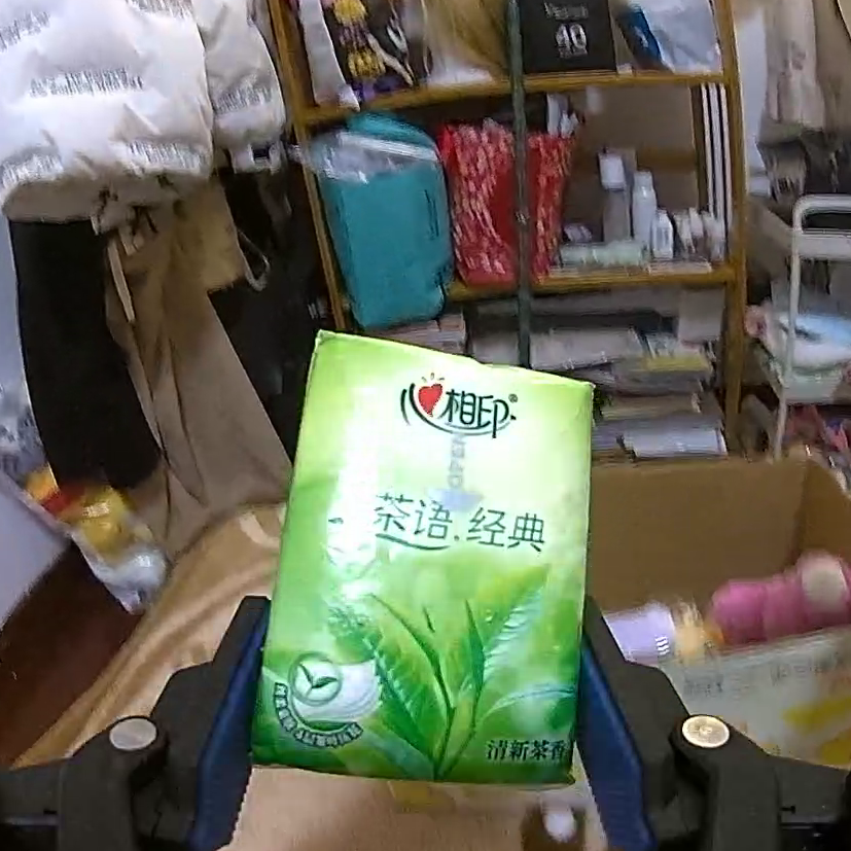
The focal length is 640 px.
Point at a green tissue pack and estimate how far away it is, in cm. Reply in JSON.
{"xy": [428, 560], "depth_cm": 9.7}
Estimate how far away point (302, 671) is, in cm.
9.1
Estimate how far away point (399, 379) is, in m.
0.11
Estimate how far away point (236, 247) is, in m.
1.01
